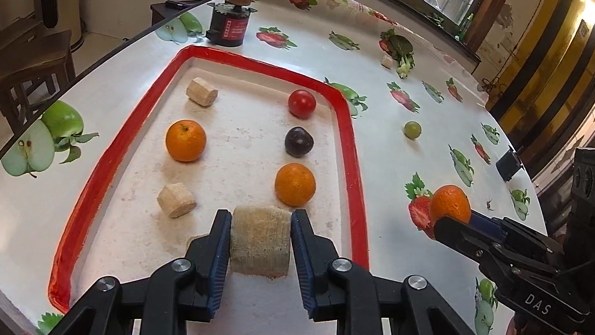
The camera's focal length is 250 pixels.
If a waterline drawn on the image rose steadily from its bottom edge, which of the beige cylinder chunk or the red tomato at (302, 104) would it reach first?
Answer: The beige cylinder chunk.
A scan reads the image's pixels row by row starting from the bottom. Which does it reach first, the red tomato at (302, 104) or the beige cylinder chunk?
Answer: The beige cylinder chunk.
Is the sign of range_to(the dark plum) minus range_to(the beige cylinder chunk) positive or negative?
Answer: Positive.
If a torch held at the camera lights two identical objects, which ends up lit more strongly, the red tomato at (302, 104) or the beige cylinder chunk?
Answer: The beige cylinder chunk.
